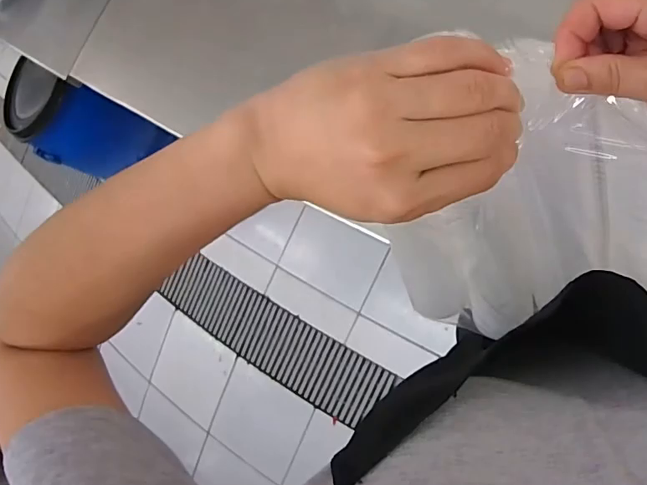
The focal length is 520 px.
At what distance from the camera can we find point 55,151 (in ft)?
4.272

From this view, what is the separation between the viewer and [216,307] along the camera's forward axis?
1578 millimetres

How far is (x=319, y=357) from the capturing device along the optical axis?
140.6cm

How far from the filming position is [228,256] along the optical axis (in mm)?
1595

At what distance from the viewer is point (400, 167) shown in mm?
182

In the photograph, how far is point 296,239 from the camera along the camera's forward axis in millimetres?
1540

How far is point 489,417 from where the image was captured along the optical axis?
8.70 inches

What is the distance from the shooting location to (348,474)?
8.73 inches

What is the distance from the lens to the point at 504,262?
344mm
